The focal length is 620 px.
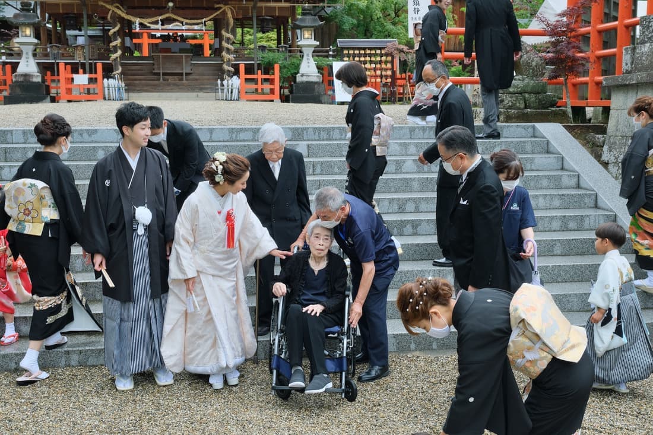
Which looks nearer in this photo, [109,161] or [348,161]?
[109,161]

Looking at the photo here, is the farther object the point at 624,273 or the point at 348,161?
the point at 348,161

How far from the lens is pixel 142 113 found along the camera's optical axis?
12.9 feet

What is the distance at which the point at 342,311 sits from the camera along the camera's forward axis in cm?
404

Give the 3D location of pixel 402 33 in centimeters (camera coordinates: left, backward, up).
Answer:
(-253, -2066, 611)

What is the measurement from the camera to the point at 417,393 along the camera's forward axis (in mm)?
3900

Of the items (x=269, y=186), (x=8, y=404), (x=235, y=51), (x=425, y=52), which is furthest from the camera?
(x=235, y=51)

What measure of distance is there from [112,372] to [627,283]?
332 cm

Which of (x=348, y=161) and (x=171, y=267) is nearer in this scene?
(x=171, y=267)

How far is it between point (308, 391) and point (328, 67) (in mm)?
16006

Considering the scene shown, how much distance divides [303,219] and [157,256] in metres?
1.13

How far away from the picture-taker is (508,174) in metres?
4.07

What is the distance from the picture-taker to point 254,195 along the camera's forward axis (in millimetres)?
4574

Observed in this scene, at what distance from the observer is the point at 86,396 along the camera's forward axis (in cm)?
388

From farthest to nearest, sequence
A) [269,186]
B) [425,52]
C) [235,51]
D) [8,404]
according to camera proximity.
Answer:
[235,51], [425,52], [269,186], [8,404]

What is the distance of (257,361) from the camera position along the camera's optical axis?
444cm

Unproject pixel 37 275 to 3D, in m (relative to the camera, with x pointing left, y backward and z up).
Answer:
(1.91, -4.12, -0.38)

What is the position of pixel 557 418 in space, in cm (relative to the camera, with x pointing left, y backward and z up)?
(-98, -263, -85)

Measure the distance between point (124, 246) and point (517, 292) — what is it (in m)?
2.52

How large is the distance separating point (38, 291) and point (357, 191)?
2.40 meters

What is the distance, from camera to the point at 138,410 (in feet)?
12.1

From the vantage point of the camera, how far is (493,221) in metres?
3.44

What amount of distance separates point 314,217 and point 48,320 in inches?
74.3
